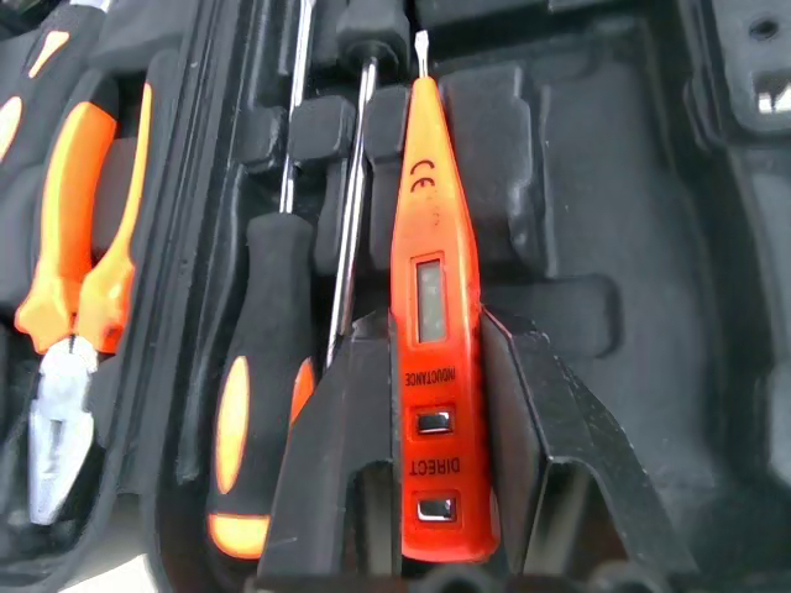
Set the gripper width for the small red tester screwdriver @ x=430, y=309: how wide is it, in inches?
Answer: Just about 0.7 inches.
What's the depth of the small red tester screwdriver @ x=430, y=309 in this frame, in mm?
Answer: 94 millimetres or so.
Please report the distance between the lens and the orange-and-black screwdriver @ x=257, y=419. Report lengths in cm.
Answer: Looks like 11.0 centimetres.
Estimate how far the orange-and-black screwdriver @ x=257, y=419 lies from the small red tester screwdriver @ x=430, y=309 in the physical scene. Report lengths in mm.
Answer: I'd say 48 millimetres.
